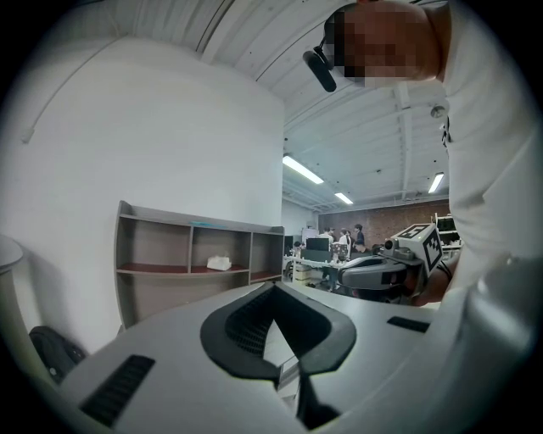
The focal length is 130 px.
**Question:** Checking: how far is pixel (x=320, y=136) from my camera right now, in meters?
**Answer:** 1.9

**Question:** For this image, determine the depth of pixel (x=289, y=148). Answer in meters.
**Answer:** 2.3

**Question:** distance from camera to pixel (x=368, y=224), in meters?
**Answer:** 4.1

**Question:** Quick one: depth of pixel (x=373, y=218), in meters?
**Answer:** 4.1

